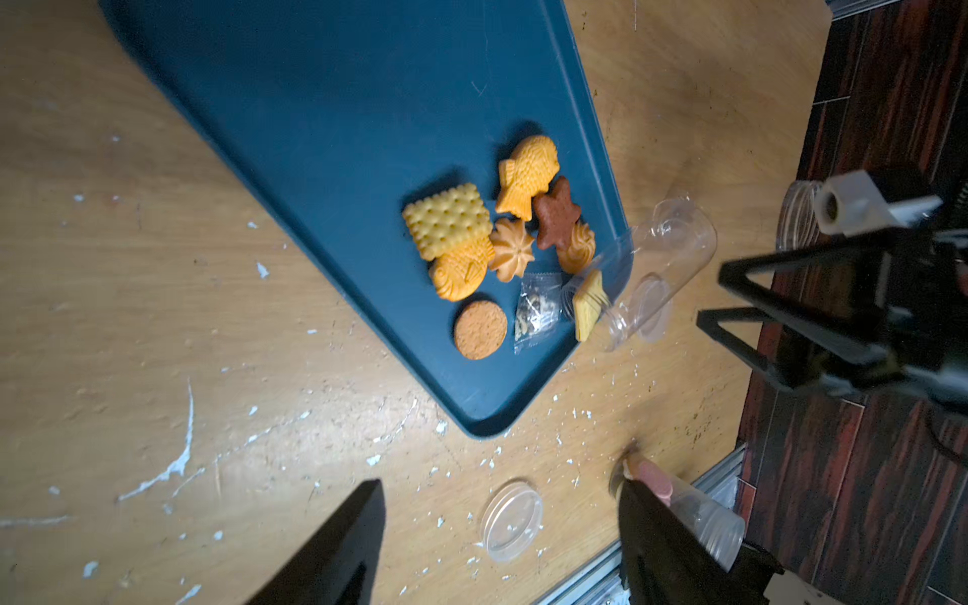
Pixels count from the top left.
Query: I need to line up with the brown star. How far sideways (m)? Answer in a sentence.
Result: Laterally, the brown star lies away from the gripper tips by 0.045 m to the right.
Query: Advance the TCP 0.08 m along its approach direction: would it remain short of the blue tray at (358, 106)?
Result: yes
Query: What's the left-right separation from the fingertips to the tan cookie at (482, 322) (m)? Answer in a sentence.
Result: Measured left/right from the fingertips, the tan cookie at (482, 322) sits 0.009 m to the left.
Query: left or right for the blue tray
Answer in a sentence.
Result: Horizontally, the blue tray is offset from the gripper to the left.
